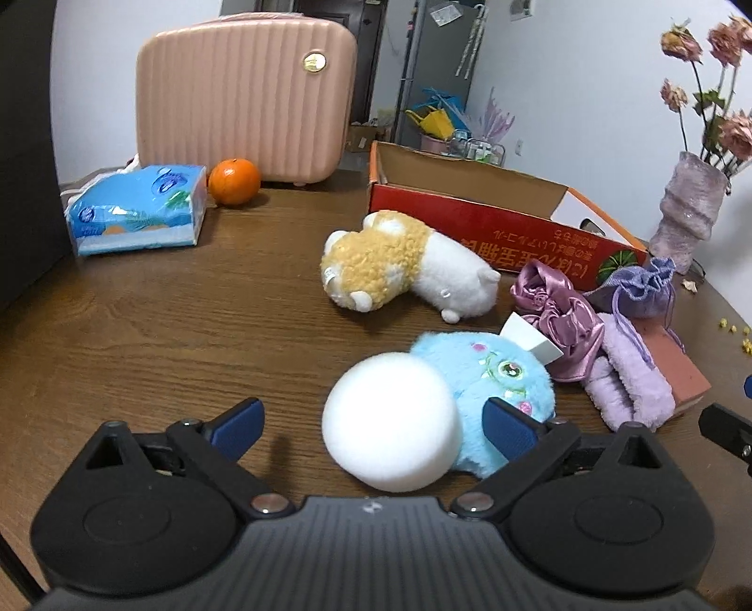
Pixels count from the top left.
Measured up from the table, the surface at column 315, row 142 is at 7.2 centimetres.
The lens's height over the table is 15.9 centimetres.
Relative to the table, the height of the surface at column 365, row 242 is 5.3 centimetres.
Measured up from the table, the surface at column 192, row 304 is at 0.0 centimetres.
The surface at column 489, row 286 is 3.6 centimetres above the table.
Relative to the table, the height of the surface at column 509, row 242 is 4.1 centimetres.
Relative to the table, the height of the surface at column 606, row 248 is 6.1 centimetres.
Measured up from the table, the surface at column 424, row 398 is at 5.1 centimetres.
